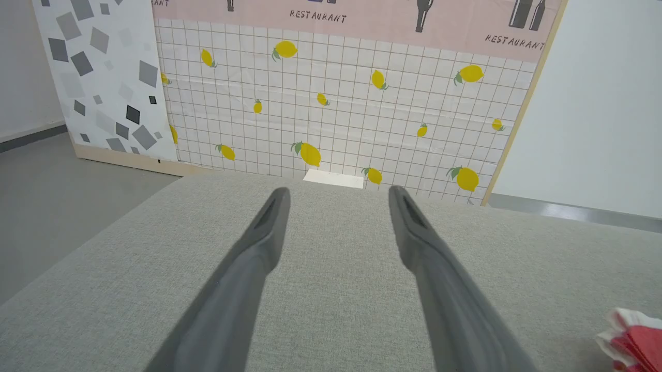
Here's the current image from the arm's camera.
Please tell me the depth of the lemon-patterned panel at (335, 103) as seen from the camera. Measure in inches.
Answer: Approx. 34.7 in.
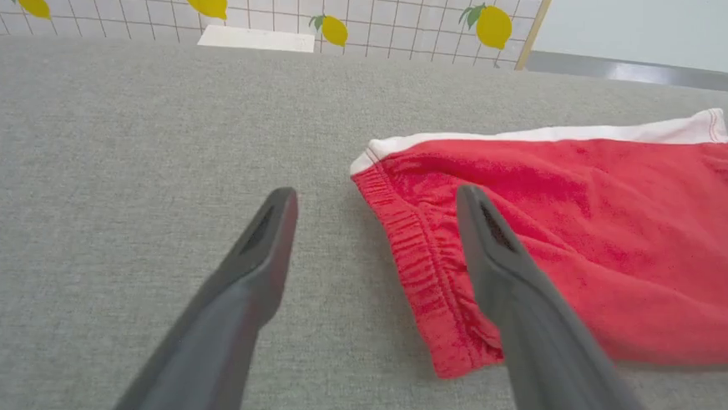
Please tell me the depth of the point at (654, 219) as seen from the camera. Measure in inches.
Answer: Approx. 9.0 in.
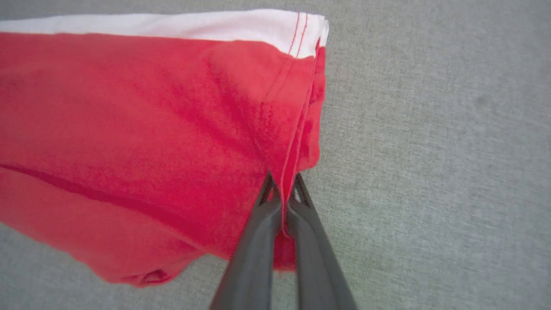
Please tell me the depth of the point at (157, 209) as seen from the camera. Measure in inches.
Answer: Approx. 4.7 in.
